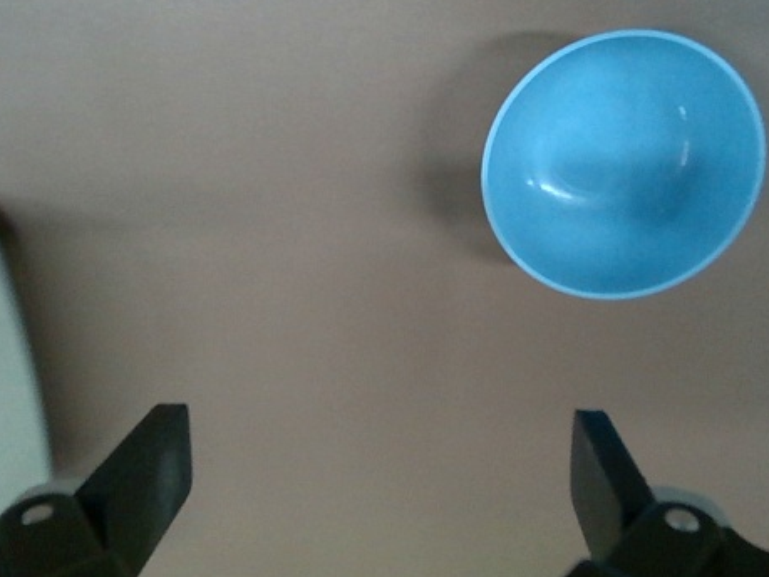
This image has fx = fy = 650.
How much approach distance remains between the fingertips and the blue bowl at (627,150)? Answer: Approximately 8.0 inches.
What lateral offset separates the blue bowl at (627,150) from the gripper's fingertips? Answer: Right 4.9 inches.
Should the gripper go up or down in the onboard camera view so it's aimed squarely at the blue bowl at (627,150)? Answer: Up.
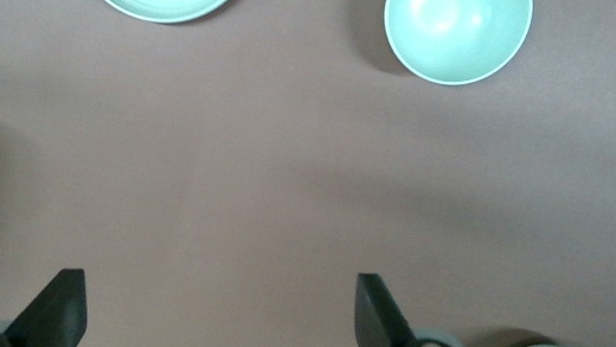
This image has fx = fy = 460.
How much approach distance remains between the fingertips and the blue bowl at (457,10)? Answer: Approximately 12.6 inches.
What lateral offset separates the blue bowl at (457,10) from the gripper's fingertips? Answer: Right 8.8 inches.
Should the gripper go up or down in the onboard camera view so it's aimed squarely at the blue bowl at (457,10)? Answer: Up.
